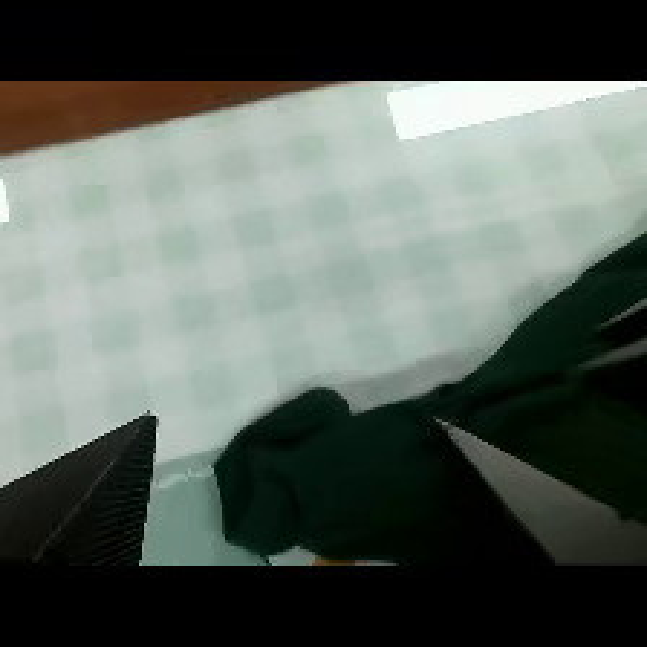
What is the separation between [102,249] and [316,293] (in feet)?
0.718

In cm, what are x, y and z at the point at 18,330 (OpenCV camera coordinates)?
(-27.1, -0.4, 66.4)

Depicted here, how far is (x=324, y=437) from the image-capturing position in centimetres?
58.4

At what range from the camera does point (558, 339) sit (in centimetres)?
61.8

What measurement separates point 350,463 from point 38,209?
0.414 metres

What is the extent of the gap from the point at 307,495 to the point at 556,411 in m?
0.218

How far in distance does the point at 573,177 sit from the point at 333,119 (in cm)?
26.0

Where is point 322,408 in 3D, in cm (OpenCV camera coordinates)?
(1.8, 6.4, 59.8)

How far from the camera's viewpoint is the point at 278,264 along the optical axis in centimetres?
68.7

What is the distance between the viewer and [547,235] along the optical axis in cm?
69.7

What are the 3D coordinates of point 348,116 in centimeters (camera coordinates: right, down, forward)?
(5.1, -23.7, 75.5)

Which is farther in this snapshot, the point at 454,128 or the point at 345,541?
the point at 454,128

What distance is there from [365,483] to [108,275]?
324 millimetres

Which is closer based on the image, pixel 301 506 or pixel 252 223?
pixel 301 506

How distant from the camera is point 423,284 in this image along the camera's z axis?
2.221 feet

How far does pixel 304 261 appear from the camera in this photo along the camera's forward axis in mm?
688

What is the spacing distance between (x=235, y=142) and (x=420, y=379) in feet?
1.058

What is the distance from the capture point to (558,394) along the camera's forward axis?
0.580m

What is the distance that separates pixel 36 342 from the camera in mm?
659

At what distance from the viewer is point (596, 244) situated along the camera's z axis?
69.3cm

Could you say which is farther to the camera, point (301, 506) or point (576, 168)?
point (576, 168)
